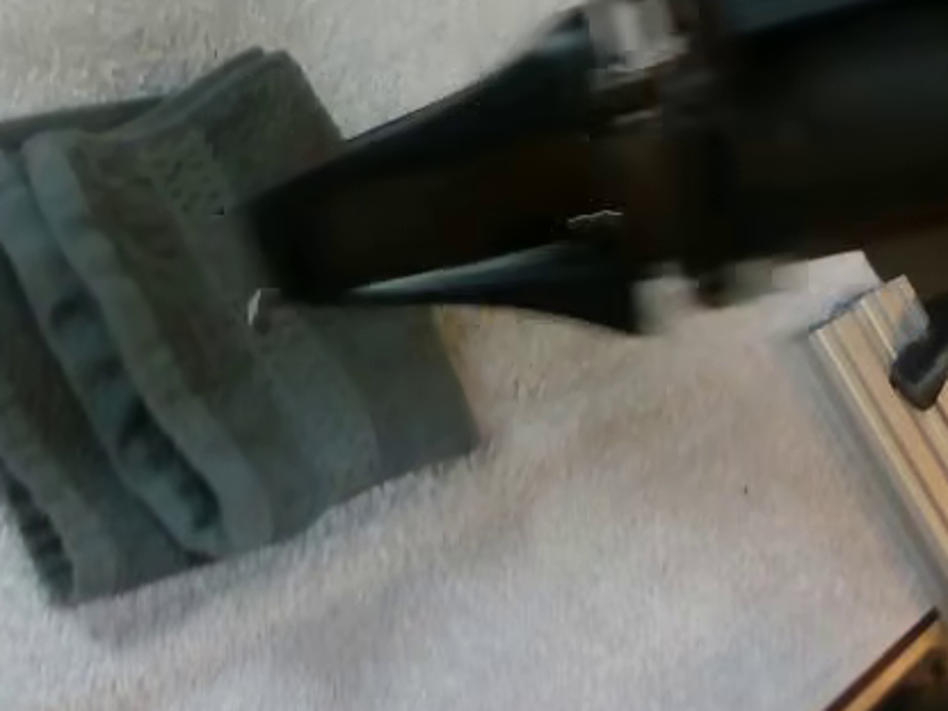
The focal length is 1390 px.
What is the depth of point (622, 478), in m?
0.498
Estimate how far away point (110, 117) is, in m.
0.406
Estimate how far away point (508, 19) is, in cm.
53.1
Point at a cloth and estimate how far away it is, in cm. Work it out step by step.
Pixel: (170, 437)
Edges: (88, 110), (275, 539)
Apparent size = √((275 − 88)² + (539 − 110)²) = 468 px
True size ≈ 13.5 cm
Distance = focal length × true size / apparent size = 1390 × 13.5 / 468 = 40.1 cm
